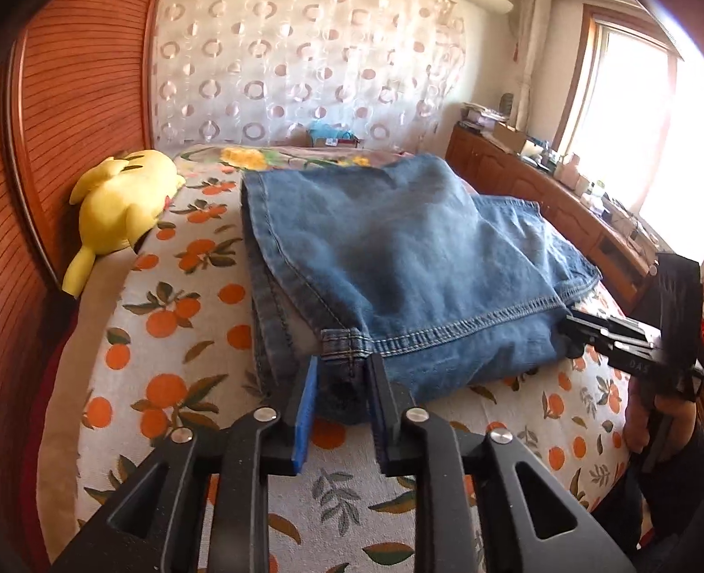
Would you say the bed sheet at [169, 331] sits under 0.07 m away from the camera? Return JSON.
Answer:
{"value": false}
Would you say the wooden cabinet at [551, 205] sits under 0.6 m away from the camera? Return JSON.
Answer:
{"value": false}
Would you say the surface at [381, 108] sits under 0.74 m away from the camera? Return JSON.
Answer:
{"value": false}
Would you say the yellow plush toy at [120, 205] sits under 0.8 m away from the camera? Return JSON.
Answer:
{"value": true}
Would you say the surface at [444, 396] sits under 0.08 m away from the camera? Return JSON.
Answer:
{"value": false}
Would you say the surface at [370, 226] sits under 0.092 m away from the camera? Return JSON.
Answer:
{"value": false}
